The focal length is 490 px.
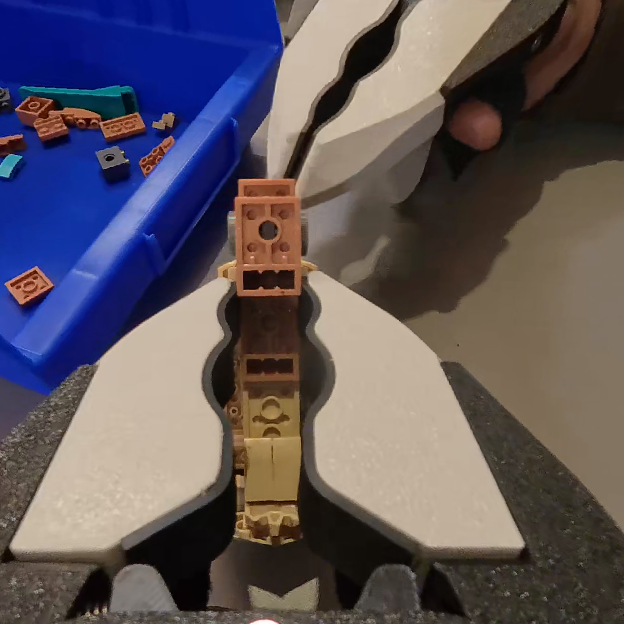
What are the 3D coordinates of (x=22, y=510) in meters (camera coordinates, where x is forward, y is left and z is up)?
(0.064, 0.040, -0.028)

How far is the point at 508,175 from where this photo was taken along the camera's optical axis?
0.917 feet

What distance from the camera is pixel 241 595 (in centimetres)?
15.3

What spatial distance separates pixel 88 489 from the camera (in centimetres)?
6.8

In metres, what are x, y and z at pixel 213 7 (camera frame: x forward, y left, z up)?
(0.245, 0.051, 0.152)

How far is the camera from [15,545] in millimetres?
60

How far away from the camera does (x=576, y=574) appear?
0.207 feet

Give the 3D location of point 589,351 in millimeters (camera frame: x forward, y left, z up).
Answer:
(215, -114, -17)

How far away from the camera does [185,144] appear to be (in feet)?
0.67

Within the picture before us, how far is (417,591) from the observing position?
5.9cm

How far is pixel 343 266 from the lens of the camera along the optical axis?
236 mm

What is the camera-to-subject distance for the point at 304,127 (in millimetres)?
160
